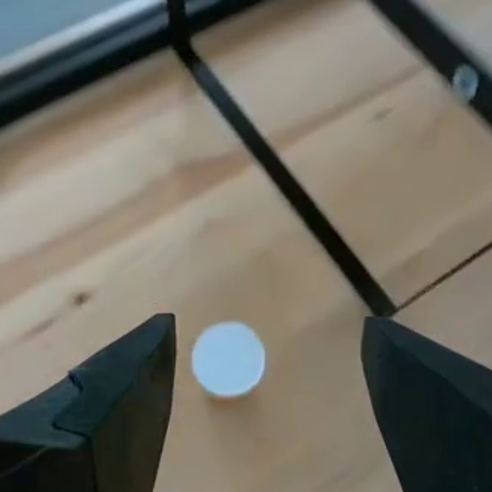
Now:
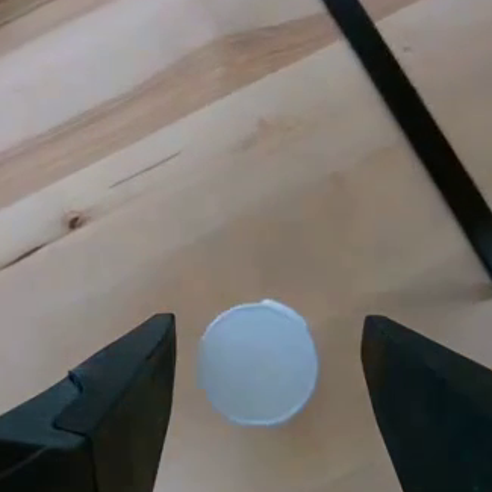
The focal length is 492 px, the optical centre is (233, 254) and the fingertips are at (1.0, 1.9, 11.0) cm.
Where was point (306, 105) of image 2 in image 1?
[237, 207]
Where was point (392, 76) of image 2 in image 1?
[292, 186]
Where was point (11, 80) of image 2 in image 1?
[26, 202]
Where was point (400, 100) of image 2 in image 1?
[299, 201]
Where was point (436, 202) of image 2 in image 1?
[329, 265]
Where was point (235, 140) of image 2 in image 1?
[191, 233]
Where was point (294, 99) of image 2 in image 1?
[229, 204]
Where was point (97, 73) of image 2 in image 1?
[90, 193]
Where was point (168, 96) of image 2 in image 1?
[143, 206]
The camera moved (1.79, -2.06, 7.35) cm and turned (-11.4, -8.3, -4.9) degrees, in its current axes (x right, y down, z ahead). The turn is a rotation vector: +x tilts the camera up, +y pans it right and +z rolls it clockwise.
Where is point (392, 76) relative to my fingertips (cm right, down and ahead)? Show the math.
Match in image 1: (292, 186)
Lens distortion: small, but the point shifts too little to triangulate reliably
Estimated depth ≈ 17.4 cm
Right of the camera = (x − centre x) × depth / focal length = (392 − 233) × 17.4 / 492 = 5.6 cm
Down from the camera = (y − centre y) × depth / focal length = (76 − 254) × 17.4 / 492 = -6.3 cm
From the fingertips = (right, down, depth) − fingertips = (5.6, -6.3, 17.4) − (1.0, 1.9, 11.0) = (4.6, -8.2, 6.4) cm
Would closing now pinch that exact spot? no
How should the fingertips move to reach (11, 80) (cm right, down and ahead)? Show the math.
Match in image 1: (26, 202)
Lens distortion: small
With the camera's turn undone = (26, 202) rotated by (11.4, 8.3, 4.9) degrees = (108, 90)
Shift in x = 108 − 11 = 97 px
Pixels from centre = 108 − 233 = -125 px
Depth = (focal length × move right − pixels from centre × move ahead) / shift = (492 × 1.79 − (-125) × 7.35) / 97 = (880.68 − (-918.75)) / 97 = 1799.43 / 97 = 18.6 cm
Right of the camera = (x − centre x) × depth / focal length = (11 − 233) × 18.6 / 492 = -8.4 cm
Down from the camera = (y − centre y) × depth / focal length = (80 − 254) × 18.6 / 492 = -6.6 cm
From the fingertips = (right, down, depth) − fingertips = (-8.4, -6.6, 18.6) − (1.0, 1.9, 11.0) = (-9.4, -8.5, 7.6) cm
Would closing now pinch that exact spot? no
